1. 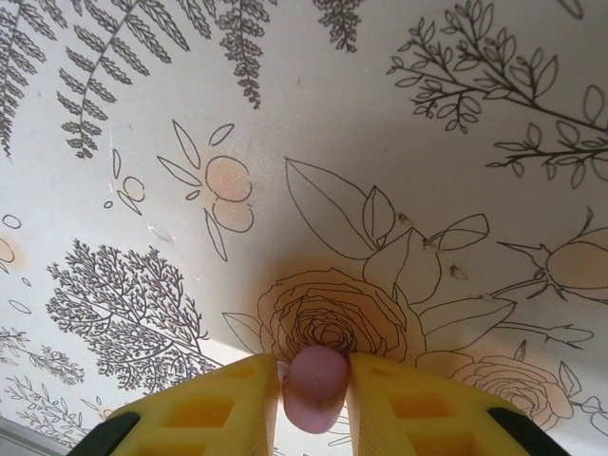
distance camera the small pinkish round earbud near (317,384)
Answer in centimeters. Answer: 8.5
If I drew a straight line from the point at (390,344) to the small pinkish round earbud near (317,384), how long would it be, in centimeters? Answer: 1.9
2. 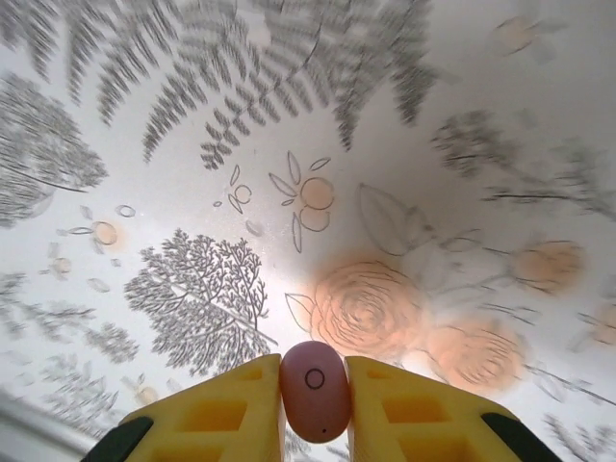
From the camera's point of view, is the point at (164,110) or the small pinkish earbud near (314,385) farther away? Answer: point at (164,110)
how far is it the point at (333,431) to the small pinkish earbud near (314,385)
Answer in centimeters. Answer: 1.1
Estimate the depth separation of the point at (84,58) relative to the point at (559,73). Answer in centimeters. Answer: 2.3
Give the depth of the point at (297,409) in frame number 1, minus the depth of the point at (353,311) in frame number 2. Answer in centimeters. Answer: -4.0
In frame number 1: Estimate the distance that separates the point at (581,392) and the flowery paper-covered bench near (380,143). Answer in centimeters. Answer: 6.9
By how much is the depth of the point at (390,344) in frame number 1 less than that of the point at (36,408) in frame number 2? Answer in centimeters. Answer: 8.8
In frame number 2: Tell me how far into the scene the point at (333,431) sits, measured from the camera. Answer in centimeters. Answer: 7.9
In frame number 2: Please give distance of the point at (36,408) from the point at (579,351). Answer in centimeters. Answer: 22.5
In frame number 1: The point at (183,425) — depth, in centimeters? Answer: 6.6
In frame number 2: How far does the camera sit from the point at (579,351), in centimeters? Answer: 11.7
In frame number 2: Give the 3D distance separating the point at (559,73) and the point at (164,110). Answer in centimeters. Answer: 11.4
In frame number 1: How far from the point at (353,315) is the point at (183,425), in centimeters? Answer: 4.1
